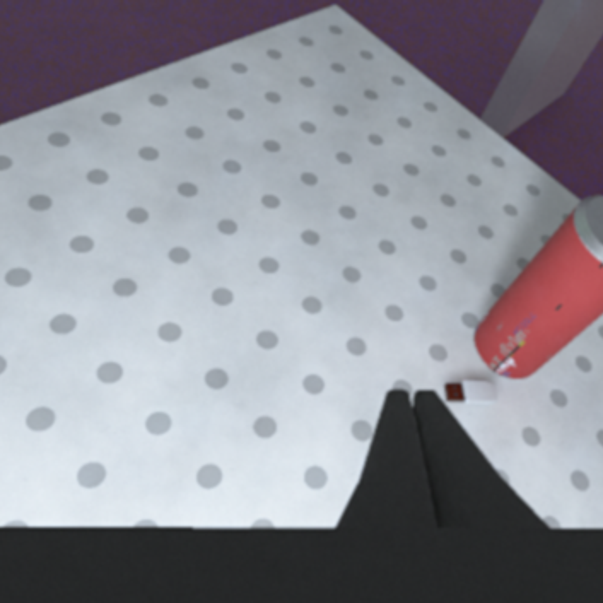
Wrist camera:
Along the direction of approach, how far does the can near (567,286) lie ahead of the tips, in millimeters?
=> 188 mm
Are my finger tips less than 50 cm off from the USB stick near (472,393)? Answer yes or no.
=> yes
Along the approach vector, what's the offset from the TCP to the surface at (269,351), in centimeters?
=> 22.4 cm
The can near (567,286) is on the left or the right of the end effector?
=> right
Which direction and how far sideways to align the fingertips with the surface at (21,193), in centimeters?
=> 23.1 cm left
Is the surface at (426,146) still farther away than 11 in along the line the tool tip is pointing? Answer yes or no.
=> yes
